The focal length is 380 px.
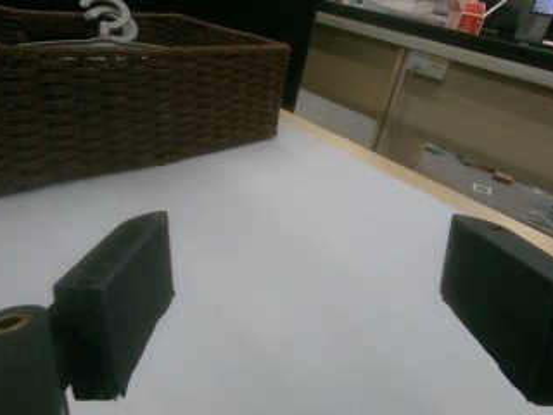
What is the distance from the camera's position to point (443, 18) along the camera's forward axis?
153.4 cm

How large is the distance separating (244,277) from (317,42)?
62.10 inches

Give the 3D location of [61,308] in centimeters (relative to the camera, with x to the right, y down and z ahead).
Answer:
(-3.7, 1.8, 6.4)

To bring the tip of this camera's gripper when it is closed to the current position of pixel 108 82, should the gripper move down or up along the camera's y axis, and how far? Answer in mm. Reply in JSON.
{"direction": "up", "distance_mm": 124}

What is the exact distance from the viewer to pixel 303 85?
5.800ft

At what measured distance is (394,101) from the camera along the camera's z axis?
59.32 inches

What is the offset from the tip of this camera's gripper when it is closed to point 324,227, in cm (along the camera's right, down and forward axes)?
(3.8, 1.1, 25.0)

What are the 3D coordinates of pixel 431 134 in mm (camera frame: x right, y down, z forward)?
(606, -288, 1474)

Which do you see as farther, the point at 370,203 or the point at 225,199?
the point at 370,203

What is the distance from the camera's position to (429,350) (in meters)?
0.257

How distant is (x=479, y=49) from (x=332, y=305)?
1243mm

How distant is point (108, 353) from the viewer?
0.218ft

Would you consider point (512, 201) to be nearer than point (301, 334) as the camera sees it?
No

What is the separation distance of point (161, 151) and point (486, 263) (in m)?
0.373

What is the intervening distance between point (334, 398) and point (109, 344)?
0.183m

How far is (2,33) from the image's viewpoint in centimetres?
45.7

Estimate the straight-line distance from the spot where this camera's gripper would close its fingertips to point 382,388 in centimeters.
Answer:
16.3

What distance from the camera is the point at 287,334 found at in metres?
0.249

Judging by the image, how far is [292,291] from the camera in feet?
0.931

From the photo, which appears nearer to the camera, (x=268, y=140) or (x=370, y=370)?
(x=370, y=370)

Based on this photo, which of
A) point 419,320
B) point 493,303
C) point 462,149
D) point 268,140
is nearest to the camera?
point 493,303

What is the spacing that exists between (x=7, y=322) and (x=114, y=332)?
17 mm

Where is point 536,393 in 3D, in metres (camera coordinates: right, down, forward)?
(0.050, 0.036, 0.073)

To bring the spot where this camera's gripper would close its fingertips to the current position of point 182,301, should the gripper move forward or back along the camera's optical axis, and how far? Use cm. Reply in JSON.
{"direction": "forward", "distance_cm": 14.6}

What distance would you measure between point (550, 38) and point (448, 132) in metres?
0.492

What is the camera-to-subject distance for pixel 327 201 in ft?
1.334

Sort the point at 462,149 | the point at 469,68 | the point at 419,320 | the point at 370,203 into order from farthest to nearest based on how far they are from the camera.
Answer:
the point at 462,149 > the point at 469,68 > the point at 370,203 > the point at 419,320
